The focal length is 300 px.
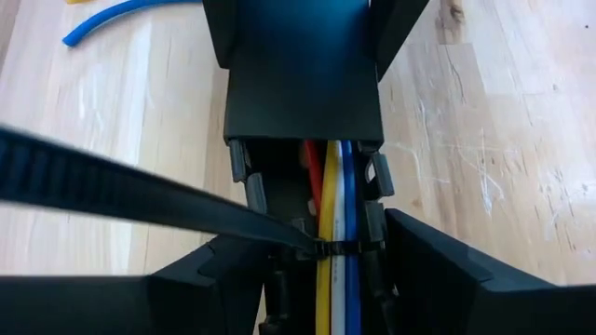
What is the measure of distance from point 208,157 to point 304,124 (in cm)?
7.0

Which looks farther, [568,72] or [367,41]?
[568,72]

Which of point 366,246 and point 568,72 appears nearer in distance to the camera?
point 366,246

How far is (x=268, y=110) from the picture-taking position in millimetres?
96

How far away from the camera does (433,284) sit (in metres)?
0.072

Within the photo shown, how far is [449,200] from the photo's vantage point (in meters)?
0.142

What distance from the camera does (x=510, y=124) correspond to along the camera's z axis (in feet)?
0.509

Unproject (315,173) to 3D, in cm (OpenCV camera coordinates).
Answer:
(0.5, 0.1, 10.1)

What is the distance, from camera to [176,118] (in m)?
0.153

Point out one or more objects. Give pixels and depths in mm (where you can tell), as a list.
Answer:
- blue tube (110, 13)
- thin dark ziptie (343, 248): 90 mm

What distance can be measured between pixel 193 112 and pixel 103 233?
70mm

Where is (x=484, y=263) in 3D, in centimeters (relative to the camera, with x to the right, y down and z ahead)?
(4.0, 2.0, 6.5)

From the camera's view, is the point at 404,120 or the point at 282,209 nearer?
the point at 282,209

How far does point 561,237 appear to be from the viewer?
13.8cm

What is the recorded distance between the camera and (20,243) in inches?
5.26

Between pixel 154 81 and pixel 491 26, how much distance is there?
192 mm

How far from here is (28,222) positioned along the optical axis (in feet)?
0.447
